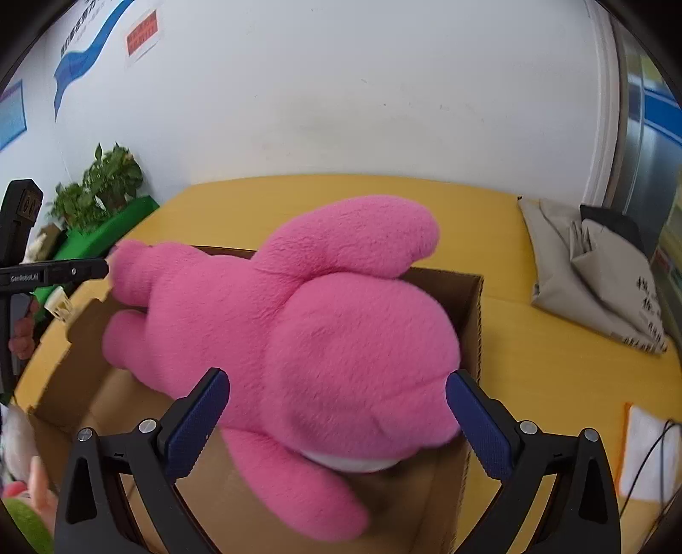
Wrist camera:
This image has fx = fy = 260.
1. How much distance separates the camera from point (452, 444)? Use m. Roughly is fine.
0.15 m
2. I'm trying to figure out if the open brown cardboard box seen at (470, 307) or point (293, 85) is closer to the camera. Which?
the open brown cardboard box seen at (470, 307)
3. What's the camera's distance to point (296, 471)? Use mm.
144 mm
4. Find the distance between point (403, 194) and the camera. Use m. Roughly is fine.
0.53 m
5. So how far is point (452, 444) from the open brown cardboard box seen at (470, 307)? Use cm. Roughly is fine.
12 cm
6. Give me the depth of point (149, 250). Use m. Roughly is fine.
0.24 m
